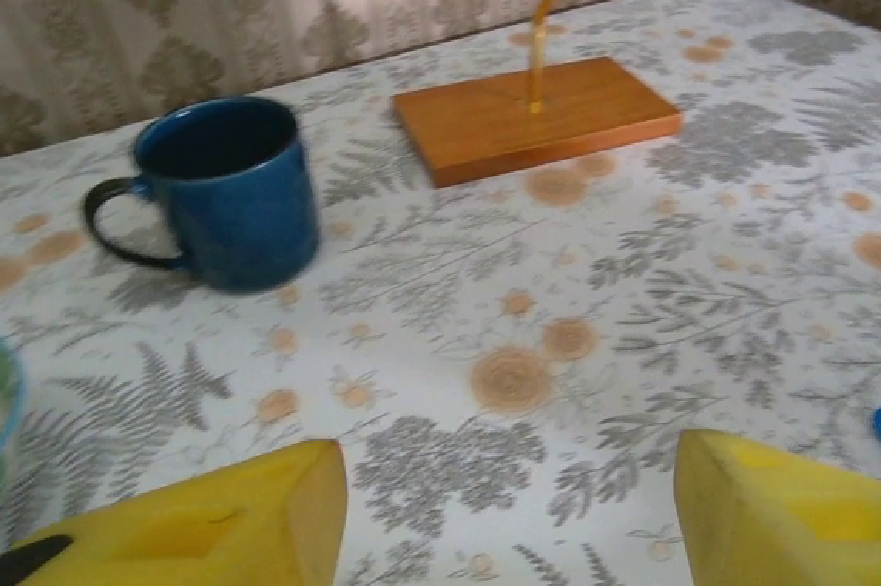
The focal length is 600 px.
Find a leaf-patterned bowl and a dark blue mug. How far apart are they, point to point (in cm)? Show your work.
Leaf-patterned bowl: pixel (11, 375), depth ≈ 24.7 cm
Dark blue mug: pixel (218, 188), depth ≈ 29.7 cm
Gap across the image ≈ 10.4 cm
Depth gap = 29.7 - 24.7 = 5.0 cm
Distance = sqrt(gap across the image^2 + depth gap^2) = sqrt(10.4^2 + 5.0^2) = 11.5 cm
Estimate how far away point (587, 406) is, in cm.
29.7
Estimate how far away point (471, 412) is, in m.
0.294
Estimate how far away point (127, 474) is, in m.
0.269
